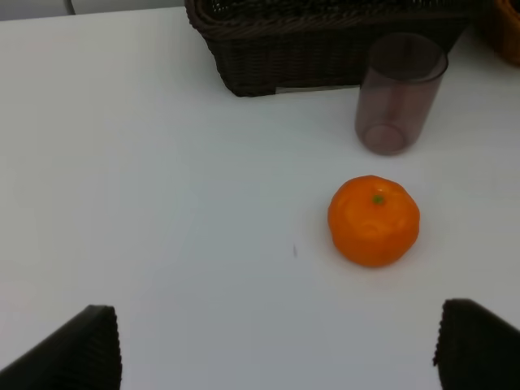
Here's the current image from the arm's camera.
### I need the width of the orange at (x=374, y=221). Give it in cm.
I'd put it at 7.4 centimetres.

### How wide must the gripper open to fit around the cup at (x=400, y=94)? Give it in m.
About 0.066 metres.

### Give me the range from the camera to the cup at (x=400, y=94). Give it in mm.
About 431 millimetres from the camera.

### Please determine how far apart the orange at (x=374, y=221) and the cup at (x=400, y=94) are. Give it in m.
Straight line: 0.119 metres.

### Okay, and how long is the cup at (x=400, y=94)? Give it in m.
That's around 0.114 metres.

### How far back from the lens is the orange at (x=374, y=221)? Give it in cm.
Somewhere near 39.2 centimetres.

